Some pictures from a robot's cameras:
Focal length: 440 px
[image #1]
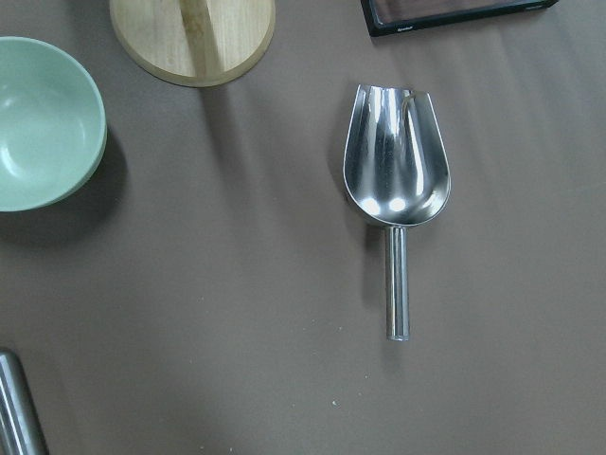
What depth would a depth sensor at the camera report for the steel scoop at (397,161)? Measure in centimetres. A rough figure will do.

40 centimeters

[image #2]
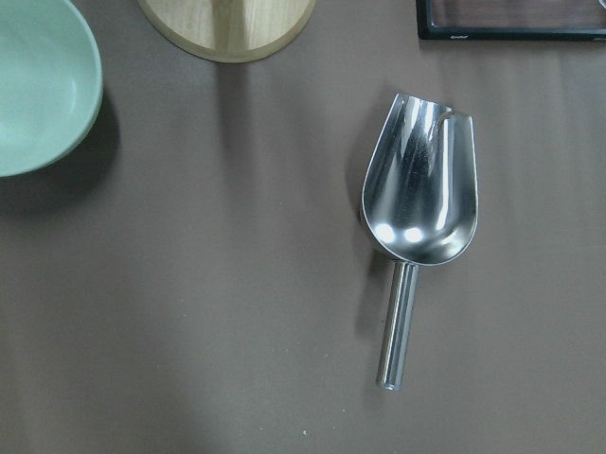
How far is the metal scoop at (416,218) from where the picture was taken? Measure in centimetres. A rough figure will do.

35 centimeters

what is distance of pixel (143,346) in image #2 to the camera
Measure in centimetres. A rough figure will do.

34 centimeters

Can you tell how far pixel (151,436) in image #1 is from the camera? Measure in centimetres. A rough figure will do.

37 centimeters

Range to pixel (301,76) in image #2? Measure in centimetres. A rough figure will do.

36 centimeters

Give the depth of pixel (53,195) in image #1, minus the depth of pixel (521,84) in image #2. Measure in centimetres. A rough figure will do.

-7 centimeters

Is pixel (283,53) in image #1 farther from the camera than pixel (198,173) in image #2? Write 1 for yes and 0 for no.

1

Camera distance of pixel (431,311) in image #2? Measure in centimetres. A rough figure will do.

38 centimeters

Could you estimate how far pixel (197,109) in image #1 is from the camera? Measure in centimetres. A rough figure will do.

40 centimeters

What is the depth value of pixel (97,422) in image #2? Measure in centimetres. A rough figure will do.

34 centimeters

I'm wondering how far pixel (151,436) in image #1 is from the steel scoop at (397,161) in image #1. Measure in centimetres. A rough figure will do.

32 centimeters

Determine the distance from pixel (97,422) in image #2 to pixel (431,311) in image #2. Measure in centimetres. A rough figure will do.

29 centimeters

